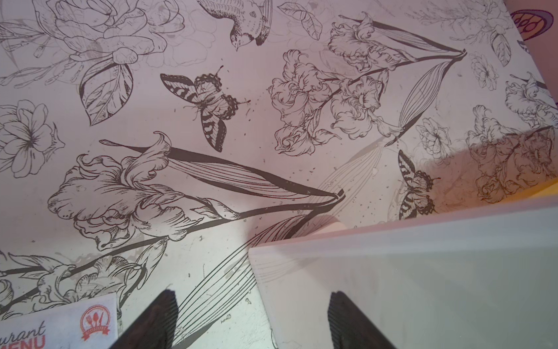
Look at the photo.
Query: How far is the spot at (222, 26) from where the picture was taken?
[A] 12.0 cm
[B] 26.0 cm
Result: B
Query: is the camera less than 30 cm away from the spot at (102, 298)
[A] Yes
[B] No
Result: A
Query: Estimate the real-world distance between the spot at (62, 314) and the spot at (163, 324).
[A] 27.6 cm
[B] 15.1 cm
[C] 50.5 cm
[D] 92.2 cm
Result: B
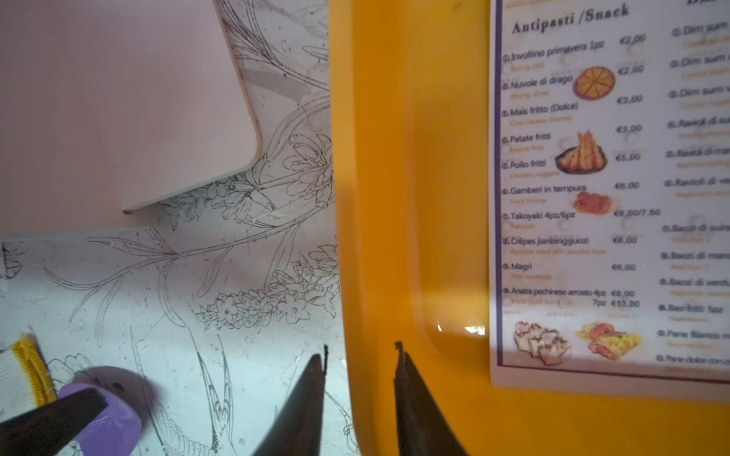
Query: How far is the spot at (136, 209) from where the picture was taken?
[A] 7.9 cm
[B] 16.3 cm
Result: B
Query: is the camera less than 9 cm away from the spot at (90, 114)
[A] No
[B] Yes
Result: A
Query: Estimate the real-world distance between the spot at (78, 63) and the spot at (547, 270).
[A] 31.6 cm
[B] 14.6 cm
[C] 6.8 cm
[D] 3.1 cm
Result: A
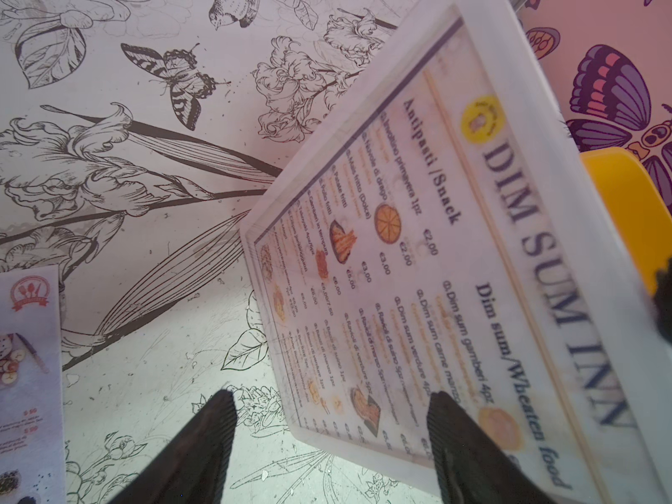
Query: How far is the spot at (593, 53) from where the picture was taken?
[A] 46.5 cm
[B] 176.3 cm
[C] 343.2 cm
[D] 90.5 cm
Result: A
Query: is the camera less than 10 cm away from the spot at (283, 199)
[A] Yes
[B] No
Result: B
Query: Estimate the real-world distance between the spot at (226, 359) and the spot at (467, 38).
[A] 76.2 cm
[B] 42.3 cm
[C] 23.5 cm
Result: C
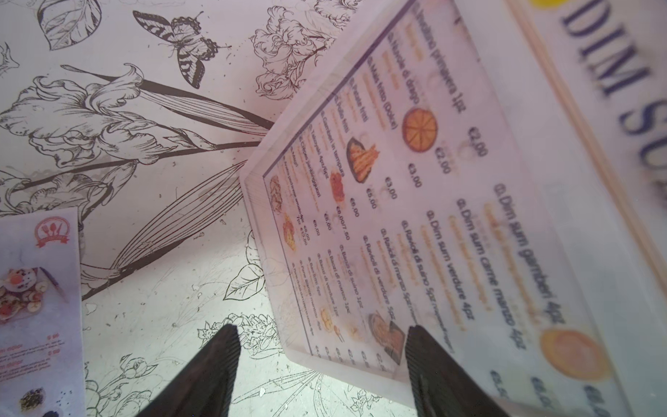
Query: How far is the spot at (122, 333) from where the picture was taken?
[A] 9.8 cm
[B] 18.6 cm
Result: B
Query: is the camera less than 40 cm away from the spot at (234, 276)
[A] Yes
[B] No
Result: A
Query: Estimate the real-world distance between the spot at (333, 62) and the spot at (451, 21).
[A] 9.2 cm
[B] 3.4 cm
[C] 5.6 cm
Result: C
